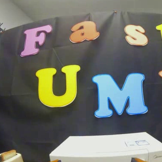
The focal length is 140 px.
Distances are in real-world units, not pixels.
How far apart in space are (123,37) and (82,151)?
93.3 cm

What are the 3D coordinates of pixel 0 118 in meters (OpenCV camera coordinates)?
(-0.599, 0.277, 0.873)

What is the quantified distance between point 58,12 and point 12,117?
2110mm

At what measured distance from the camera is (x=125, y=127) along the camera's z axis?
0.78 m

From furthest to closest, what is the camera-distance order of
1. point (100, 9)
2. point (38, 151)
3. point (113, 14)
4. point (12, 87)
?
point (100, 9), point (113, 14), point (12, 87), point (38, 151)

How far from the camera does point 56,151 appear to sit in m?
0.42

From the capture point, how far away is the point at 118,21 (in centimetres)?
105.6

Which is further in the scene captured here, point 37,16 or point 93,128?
point 37,16

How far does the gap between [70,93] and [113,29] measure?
0.66 m

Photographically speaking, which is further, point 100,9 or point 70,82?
point 100,9

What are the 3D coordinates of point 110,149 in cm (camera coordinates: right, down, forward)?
(9.3, 25.5, 39.9)

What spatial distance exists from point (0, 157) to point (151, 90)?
97.0cm

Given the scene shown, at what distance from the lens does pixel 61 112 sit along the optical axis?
86.3cm

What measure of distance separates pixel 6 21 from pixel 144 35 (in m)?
1.79

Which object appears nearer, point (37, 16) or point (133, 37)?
point (133, 37)

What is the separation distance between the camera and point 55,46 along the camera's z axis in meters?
1.04

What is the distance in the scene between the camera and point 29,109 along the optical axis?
88.0cm

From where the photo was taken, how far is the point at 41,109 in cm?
88.1

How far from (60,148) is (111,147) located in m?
0.19

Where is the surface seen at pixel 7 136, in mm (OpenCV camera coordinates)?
(-540, 418, 831)

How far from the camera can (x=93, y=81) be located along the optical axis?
90.0 centimetres

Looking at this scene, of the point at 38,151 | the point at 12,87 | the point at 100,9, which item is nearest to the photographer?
the point at 38,151

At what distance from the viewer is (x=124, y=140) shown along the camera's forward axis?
1.576 feet
